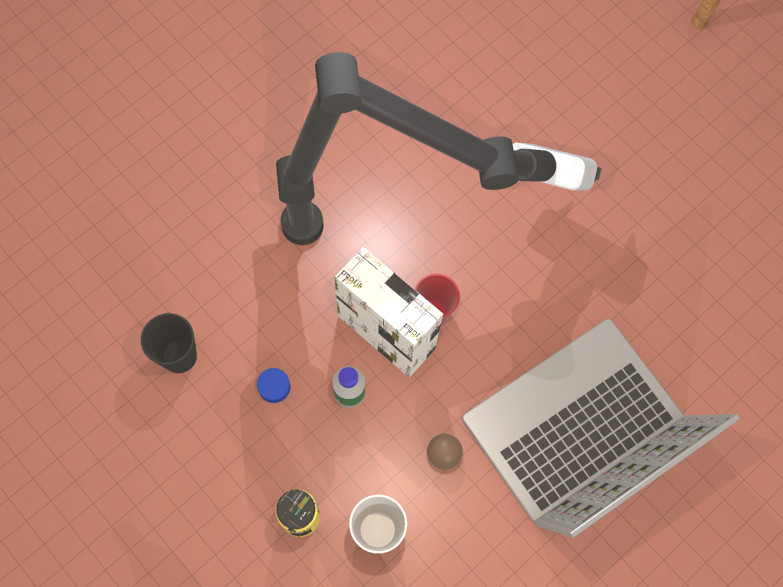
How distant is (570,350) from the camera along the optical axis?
1724 millimetres

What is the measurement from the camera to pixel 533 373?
1710mm

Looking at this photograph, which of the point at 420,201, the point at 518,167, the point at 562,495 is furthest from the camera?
the point at 420,201

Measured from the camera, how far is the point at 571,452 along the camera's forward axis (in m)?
1.672

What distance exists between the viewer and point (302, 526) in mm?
1524

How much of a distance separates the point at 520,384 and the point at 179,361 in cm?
54.3

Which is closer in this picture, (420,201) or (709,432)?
(709,432)

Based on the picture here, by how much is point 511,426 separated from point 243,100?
740mm

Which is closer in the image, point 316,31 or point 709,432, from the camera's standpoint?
point 709,432

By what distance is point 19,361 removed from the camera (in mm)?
1711

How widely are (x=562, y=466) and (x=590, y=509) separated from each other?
0.164 m

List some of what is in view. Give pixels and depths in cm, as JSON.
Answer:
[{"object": "ball", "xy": [444, 452], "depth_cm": 162.4}, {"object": "box", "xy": [387, 312], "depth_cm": 153.4}]

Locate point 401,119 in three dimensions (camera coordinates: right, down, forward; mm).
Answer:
(13, -228, 1380)

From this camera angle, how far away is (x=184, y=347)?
5.642ft

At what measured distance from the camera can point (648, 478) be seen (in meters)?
1.484

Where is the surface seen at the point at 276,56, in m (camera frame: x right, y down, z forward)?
(-0.207, -0.427, 1.892)

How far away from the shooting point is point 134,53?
188.8 cm

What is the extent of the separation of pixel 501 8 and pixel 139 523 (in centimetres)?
110.2
